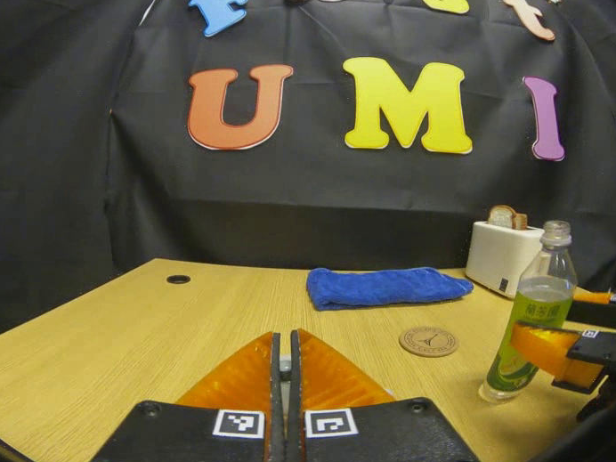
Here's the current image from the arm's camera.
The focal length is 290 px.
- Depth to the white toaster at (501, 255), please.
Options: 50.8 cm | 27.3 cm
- 50.8 cm
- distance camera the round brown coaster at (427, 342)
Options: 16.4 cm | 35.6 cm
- 35.6 cm
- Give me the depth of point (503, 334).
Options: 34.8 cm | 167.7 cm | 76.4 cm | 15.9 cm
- 34.8 cm
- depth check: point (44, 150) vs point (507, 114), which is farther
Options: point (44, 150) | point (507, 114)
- point (507, 114)
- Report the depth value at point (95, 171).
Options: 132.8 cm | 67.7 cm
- 67.7 cm
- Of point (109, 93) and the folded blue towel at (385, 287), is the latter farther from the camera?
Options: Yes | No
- No
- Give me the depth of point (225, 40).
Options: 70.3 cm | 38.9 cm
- 70.3 cm
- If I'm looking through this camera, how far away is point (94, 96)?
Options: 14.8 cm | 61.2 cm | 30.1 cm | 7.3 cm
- 61.2 cm
